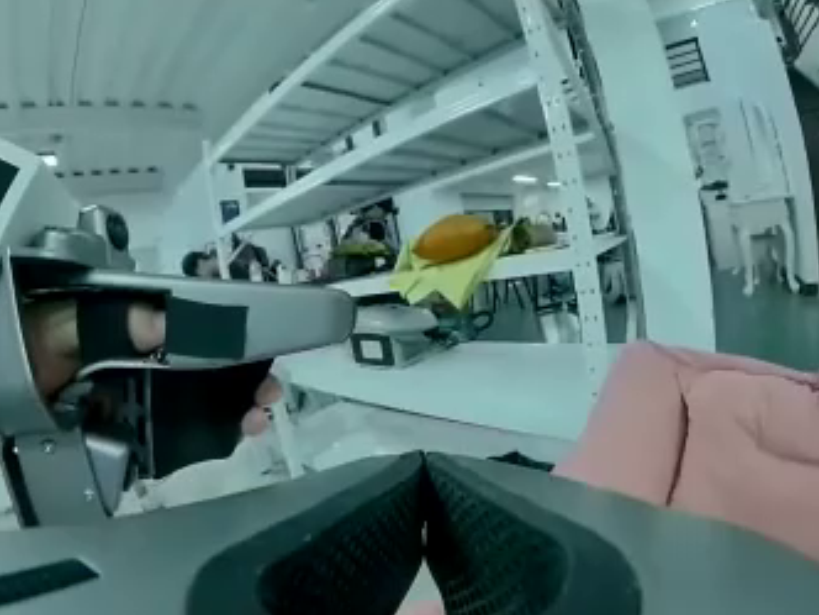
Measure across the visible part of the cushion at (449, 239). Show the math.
Physical size ≈ 19.5 cm
Endpoints: (418, 256), (487, 221)
Size in pixels = √((487 - 418)² + (256 - 221)²) = 77 px
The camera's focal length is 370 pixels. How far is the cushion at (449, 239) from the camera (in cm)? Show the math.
Distance = focal length × physical size / size in pixels = 370 × 19.5 / 77 = 93.7 cm
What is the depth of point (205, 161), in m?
1.87
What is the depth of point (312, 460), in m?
1.72
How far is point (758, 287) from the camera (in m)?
2.43
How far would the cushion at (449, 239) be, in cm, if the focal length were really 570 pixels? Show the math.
Distance = focal length × physical size / size in pixels = 570 × 19.5 / 77 = 144.4 cm
